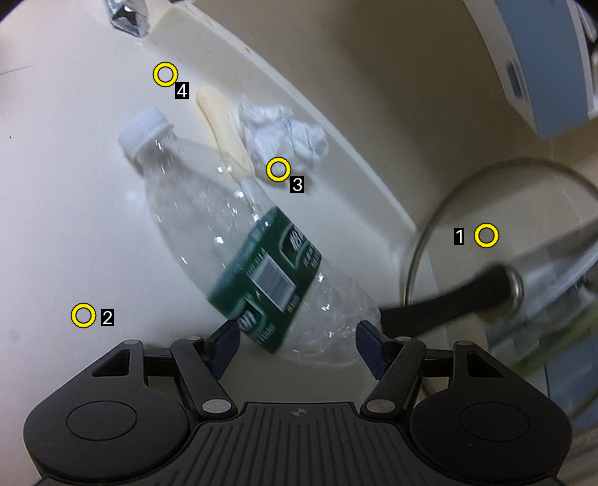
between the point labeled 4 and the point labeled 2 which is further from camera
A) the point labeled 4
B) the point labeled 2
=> A)
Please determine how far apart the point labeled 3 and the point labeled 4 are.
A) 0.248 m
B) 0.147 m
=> B)
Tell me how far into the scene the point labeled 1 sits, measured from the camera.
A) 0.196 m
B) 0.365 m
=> B)
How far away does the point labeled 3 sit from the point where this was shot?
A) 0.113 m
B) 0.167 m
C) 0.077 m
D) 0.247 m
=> D)
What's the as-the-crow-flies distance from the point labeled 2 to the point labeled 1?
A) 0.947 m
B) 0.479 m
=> B)
